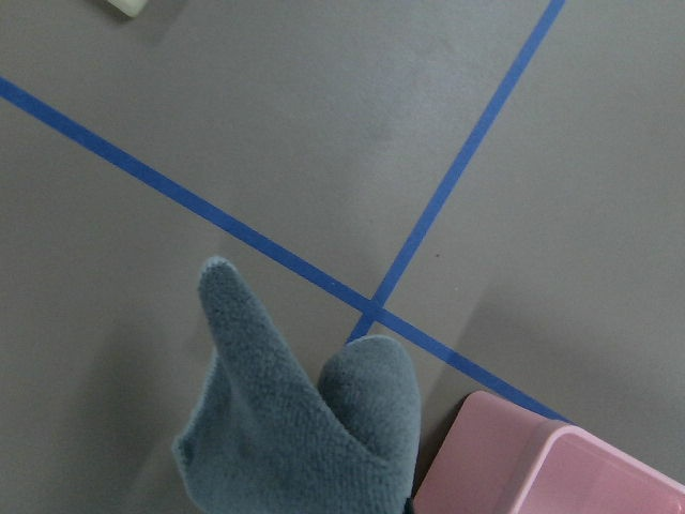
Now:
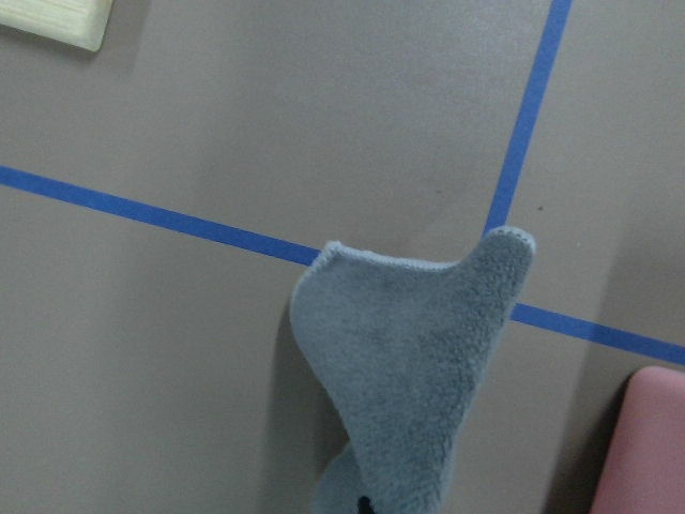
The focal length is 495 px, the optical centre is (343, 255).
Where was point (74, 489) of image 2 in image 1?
out of view
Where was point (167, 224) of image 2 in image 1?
[146, 178]
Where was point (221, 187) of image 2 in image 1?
[202, 163]
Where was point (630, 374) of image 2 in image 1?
[467, 394]
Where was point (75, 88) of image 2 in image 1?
[101, 39]
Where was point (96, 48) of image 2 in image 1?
[134, 16]
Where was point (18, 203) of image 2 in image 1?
[10, 117]
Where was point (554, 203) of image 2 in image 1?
[448, 255]
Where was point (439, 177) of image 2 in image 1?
[374, 210]
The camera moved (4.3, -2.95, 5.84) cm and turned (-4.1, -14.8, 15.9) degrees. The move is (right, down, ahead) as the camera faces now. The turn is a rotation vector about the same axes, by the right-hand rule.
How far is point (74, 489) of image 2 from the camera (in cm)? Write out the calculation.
In image 1: out of view, so can't triangulate
Depth ≈ 28.1 cm
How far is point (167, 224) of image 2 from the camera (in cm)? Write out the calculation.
In image 1: (146, 178)
Lens distortion: small
With the camera's turn undone = (146, 178) rotated by (4.1, 14.8, -15.9) degrees = (263, 185)
Parallax in x = 263 - 167 = 96 px
Pixels from centre = 263 - 343 = -80 px
Depth = (focal length * move right - pixels from centre * move ahead) / parallax = (495 * 4.3 - (-80) * 5.84) / 96 = (2128.5 - (-467.2)) / 96 = 2595.7 / 96 = 27.0 cm
